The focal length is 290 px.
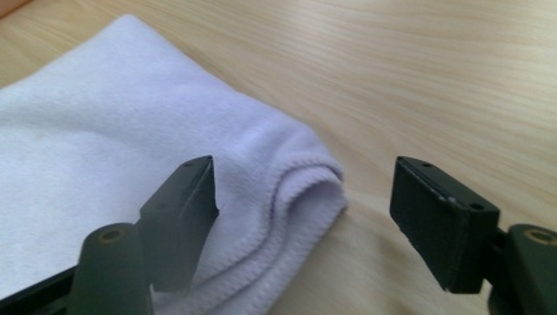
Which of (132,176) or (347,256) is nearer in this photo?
(347,256)

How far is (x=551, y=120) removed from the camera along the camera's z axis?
13.4 cm

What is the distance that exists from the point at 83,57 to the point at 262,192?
168mm

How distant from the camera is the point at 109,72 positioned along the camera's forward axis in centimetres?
17.7

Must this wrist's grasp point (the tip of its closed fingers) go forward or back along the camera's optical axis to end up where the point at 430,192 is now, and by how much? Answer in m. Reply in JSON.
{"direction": "back", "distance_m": 0.035}

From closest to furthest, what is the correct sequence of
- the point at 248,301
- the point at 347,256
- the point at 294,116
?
the point at 248,301 < the point at 347,256 < the point at 294,116

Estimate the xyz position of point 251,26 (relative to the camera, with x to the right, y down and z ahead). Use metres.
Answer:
(-0.020, -0.097, 0.213)

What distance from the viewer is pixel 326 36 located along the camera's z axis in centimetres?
19.3

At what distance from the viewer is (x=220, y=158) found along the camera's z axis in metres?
0.123

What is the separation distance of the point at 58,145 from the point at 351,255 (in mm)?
169

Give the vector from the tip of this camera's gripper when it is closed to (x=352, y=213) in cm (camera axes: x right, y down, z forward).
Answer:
(2.4, 1.8, 1.4)

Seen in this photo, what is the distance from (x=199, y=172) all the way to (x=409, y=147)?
0.103m

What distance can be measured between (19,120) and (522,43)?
0.295 m

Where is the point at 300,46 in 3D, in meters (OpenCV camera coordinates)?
(0.015, -0.074, 0.192)

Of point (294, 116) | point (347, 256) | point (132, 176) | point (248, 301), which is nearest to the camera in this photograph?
point (248, 301)

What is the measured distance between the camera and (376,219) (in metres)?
0.123

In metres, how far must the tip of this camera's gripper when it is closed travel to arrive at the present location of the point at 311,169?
0.012

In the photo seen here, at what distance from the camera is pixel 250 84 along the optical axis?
7.10 inches

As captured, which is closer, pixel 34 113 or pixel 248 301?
pixel 248 301

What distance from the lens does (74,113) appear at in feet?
0.534

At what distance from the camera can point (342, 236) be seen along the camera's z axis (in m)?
0.122

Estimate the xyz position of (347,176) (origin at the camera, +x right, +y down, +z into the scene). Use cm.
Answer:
(3.3, 0.9, 13.6)

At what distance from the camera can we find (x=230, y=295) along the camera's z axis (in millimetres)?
92

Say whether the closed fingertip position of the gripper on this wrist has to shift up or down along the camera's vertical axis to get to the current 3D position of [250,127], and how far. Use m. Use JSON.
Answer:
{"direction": "up", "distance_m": 0.020}

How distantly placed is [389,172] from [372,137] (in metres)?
0.021

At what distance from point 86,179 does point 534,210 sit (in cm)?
20.3

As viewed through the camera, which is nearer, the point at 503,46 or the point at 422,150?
the point at 422,150
